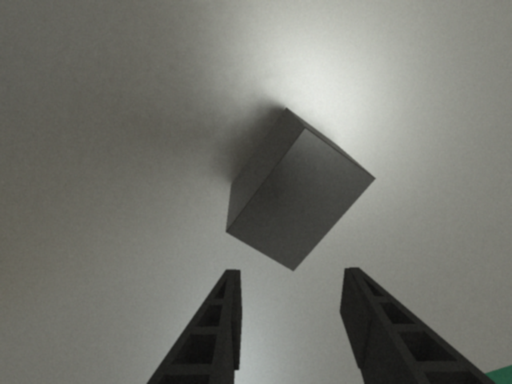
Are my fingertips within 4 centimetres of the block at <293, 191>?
no
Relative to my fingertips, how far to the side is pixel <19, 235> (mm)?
188 millimetres left
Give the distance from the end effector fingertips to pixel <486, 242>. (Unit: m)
0.229 metres
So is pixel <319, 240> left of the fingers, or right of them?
right
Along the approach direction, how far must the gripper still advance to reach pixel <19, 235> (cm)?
12.2 centimetres
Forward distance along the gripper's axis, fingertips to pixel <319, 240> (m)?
0.061 metres
